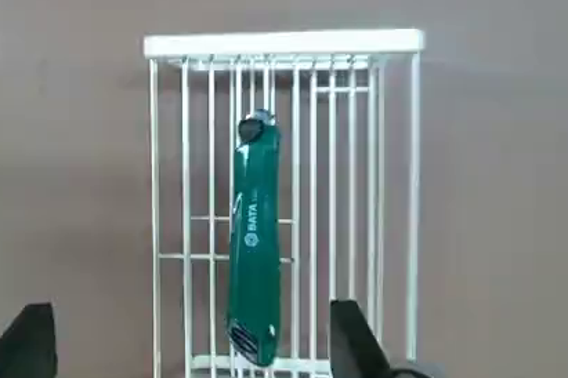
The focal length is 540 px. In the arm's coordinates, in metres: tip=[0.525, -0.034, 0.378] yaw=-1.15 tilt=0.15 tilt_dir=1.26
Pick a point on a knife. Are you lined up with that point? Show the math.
Knife: at (254, 236)
Going straight down, the gripper lands at: (249, 199)
Gap right in the image ≈ 0.004 m
Gap up in the image ≈ -0.024 m
Image right, in the arm's axes = (cos(yaw), sin(yaw)) = (cos(-1.15), sin(-1.15)) = (0.408, -0.913)
Image up, in the arm's axes = (-sin(yaw), cos(yaw)) = (0.913, 0.408)
Move = gap right * image right + gap up * image up = 0.004 * (0.408, -0.913) + (-0.024) * (0.913, 0.408) = (-0.020, -0.013) m
Goal = tip + move = (0.525, -0.034) + (-0.020, -0.013) = (0.505, -0.047) m
Distance to move = sqrt((-0.020)^2 + (-0.013)^2) = 0.024 m
Lined up (within 0.02 m)? 0.024 >= 0.02, so no
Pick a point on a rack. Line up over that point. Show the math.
Rack: at (282, 43)
Going straight down, the gripper lands at: (249, 199)
Gap right in the image ≈ 0.023 m
Gap up in the image ≈ 0.101 m
Image right, in the arm's axes = (cos(yaw), sin(yaw)) = (cos(-1.15), sin(-1.15)) = (0.408, -0.913)
Image up, in the arm's axes = (-sin(yaw), cos(yaw)) = (0.913, 0.408)
Move = gap right * image right + gap up * image up = 0.023 * (0.408, -0.913) + 0.101 * (0.913, 0.408) = (0.102, 0.020) m
Goal = tip + move = (0.525, -0.034) + (0.102, 0.020) = (0.627, -0.014) m
Distance to move = sqrt(0.102^2 + 0.020^2) = 0.104 m
Already lined up (within 0.02 m)? 0.104 >= 0.02, so no
